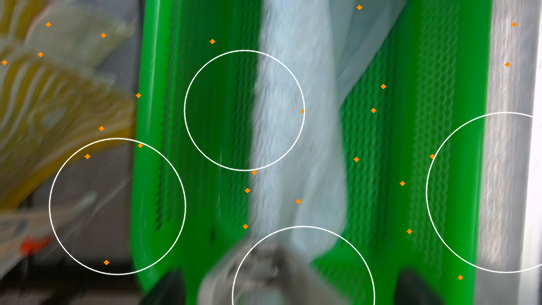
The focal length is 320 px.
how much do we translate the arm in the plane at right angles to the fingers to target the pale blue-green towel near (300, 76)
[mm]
right: 3, up: 45
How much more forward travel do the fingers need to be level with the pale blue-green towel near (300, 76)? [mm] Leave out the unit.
47
